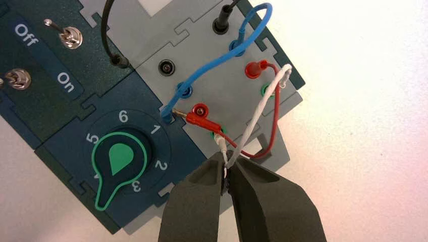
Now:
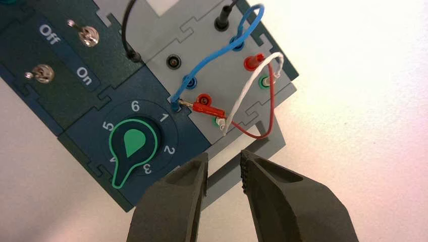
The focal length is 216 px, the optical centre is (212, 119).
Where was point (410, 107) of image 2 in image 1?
[420, 116]
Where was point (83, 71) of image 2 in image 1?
[64, 76]
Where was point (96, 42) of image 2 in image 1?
[79, 44]
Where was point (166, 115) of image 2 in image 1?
[158, 126]
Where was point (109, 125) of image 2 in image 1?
[94, 138]
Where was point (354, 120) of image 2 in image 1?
[360, 130]
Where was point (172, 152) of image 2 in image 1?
[164, 167]
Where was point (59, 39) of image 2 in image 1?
[37, 40]
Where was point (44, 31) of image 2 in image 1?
[20, 30]
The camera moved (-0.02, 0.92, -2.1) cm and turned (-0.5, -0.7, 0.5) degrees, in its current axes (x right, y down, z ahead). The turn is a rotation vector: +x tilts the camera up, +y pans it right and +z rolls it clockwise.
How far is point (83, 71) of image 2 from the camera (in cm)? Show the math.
Match in image 1: (64, 76)
Lens distortion: small
Corrected for the turn = (64, 76) rotated by (0.5, 0.7, -0.5) degrees = (67, 76)
Shift in x = 67 - 83 = -16 px
Pixels from centre = 67 - 212 = -145 px
Depth = (focal length × move right - pixels from centre × move ahead) / shift = (216 × (-0.02) - (-145) × (-2.1)) / (-16) = (-4.32 - 304.5) / (-16) = -308.82 / (-16) = 19.3 cm
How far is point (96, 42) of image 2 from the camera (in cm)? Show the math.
Match in image 1: (79, 44)
Lens distortion: small
Corrected for the turn = (79, 44) rotated by (0.5, 0.7, -0.5) degrees = (82, 44)
Shift in x = 82 - 96 = -14 px
Pixels from centre = 82 - 212 = -130 px
Depth = (focal length × move right - pixels from centre × move ahead) / shift = (216 × (-0.02) - (-130) × (-2.1)) / (-14) = (-4.32 - 273) / (-14) = -277.32 / (-14) = 19.8 cm
